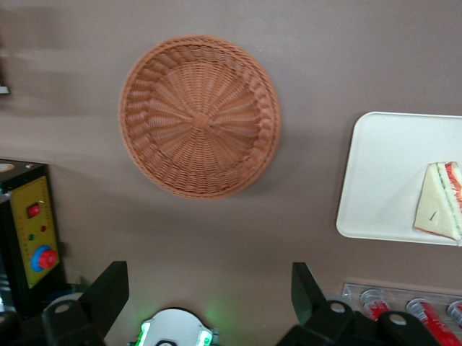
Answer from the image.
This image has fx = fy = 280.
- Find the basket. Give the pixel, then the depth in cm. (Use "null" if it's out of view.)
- column 200, row 117, 53.3 cm
